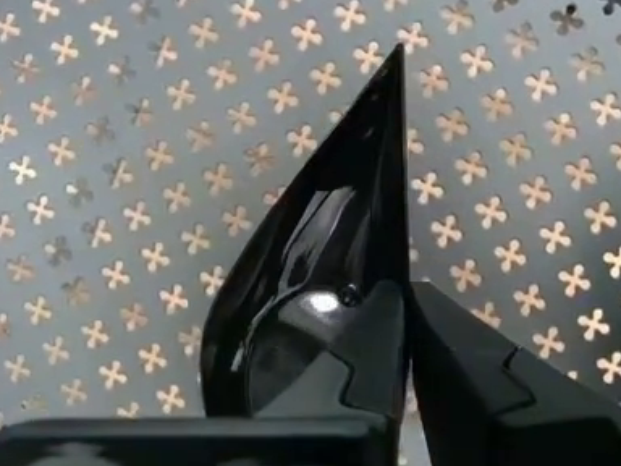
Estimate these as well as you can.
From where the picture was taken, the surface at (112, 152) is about 0.136 m away.
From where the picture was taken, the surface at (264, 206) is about 0.131 m away.
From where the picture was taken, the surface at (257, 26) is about 0.128 m away.
